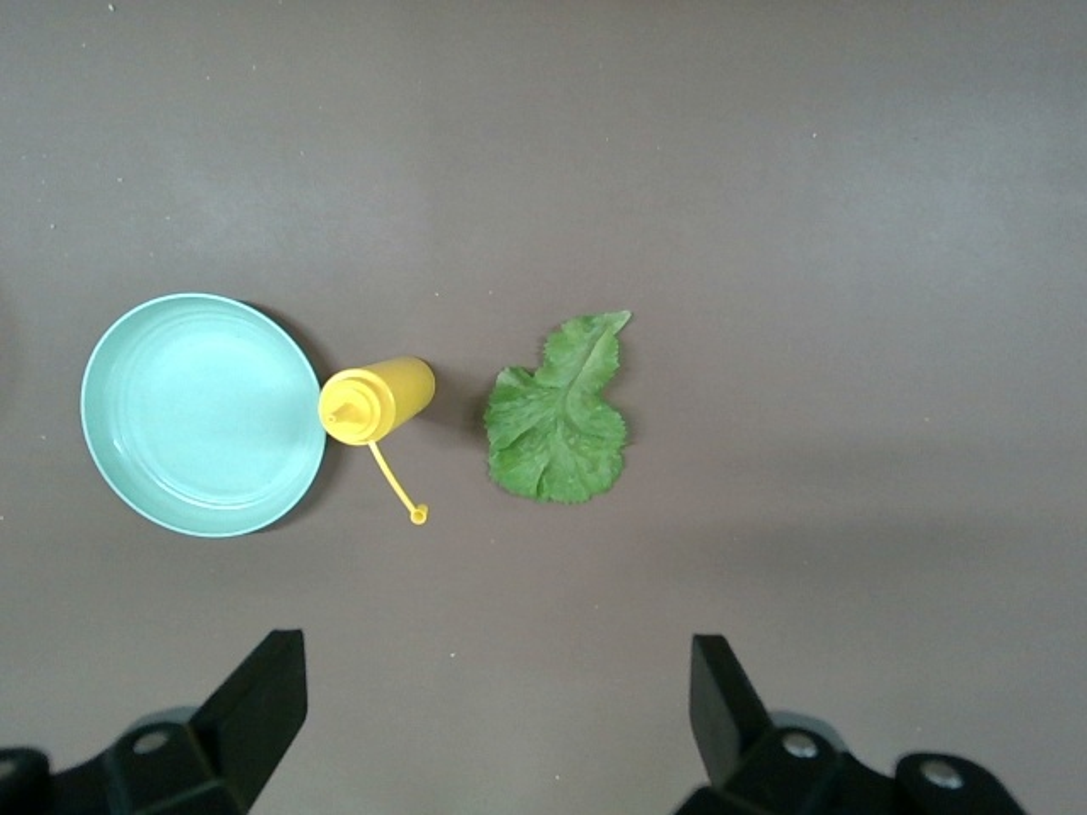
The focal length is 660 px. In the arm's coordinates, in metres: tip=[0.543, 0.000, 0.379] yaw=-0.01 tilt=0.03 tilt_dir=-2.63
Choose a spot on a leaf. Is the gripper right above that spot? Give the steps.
Leaf: at (556, 437)
Going straight down, the gripper lands at: (543, 422)
Offset right in the picture ≈ 0.010 m
Offset up in the picture ≈ -0.013 m
Picture right, in the arm's axes = (cos(yaw), sin(yaw)) = (cos(-0.01), sin(-0.01)) = (1.000, -0.010)
Picture up, in the arm's axes = (-sin(yaw), cos(yaw)) = (0.010, 1.000)
Move = offset right × picture right + offset up × picture up = 0.010 × (1.000, -0.010) + (-0.013) × (0.010, 1.000) = (0.010, -0.013) m
Target = tip + move = (0.543, 0.000) + (0.010, -0.013) = (0.553, -0.013) m
Length of the move = √(0.010² + (-0.013)²) = 0.016 m
Lined up (within 0.02 m)? 0.016 < 0.02, so yes
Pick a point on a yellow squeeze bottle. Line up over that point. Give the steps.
Yellow squeeze bottle: at (371, 399)
Going straight down, the gripper lands at: (543, 422)
Offset right in the picture ≈ -0.098 m
Offset up in the picture ≈ 0.037 m
Picture right, in the arm's axes = (cos(yaw), sin(yaw)) = (cos(-0.01), sin(-0.01)) = (1.000, -0.010)
Picture up, in the arm's axes = (-sin(yaw), cos(yaw)) = (0.010, 1.000)
Move = offset right × picture right + offset up × picture up = -0.098 × (1.000, -0.010) + 0.037 × (0.010, 1.000) = (-0.098, 0.038) m
Target = tip + move = (0.543, 0.000) + (-0.098, 0.038) = (0.445, 0.038) m
Length of the move = √((-0.098)² + 0.038²) = 0.105 m
Lined up before moving (within 0.02 m)? 0.105 ≥ 0.02, so no
